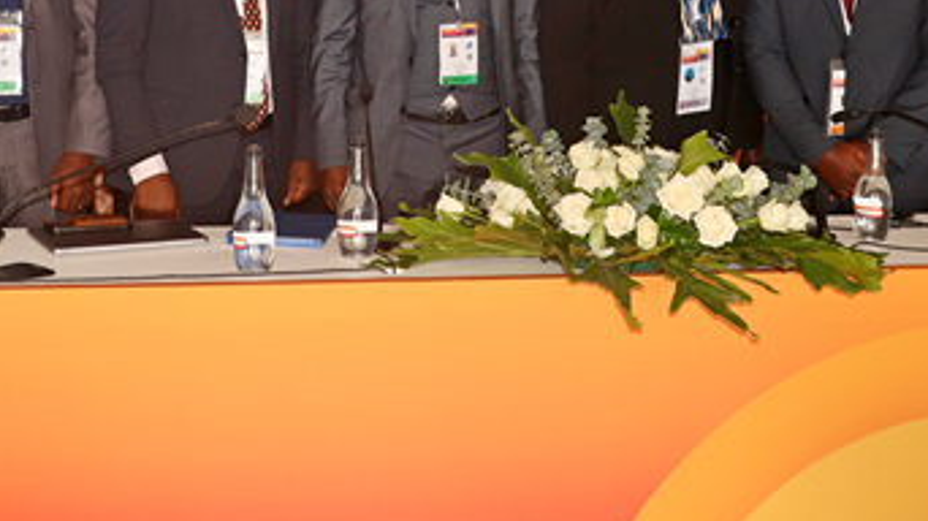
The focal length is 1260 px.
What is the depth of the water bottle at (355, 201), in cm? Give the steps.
Edges: (358, 135), (357, 267)
Physical span: about 26.2 cm
Span in the image = sqrt((358 - 357)^2 + (267 - 135)^2) = 132 px
Distance from the camera = focal length * physical span / span in the image = 1260 * 26.2 / 132 = 250.1 cm
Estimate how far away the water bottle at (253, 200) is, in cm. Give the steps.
Edges: (253, 144), (253, 273)
Physical span: about 24.8 cm
Span in the image = 273 - 144 = 129 px
Distance from the camera = focal length * physical span / span in the image = 1260 * 24.8 / 129 = 242.2 cm
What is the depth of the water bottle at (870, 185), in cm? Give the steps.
Edges: (872, 128), (872, 242)
Physical span: about 23.9 cm
Span in the image = 242 - 128 = 114 px
Distance from the camera = focal length * physical span / span in the image = 1260 * 23.9 / 114 = 264.2 cm
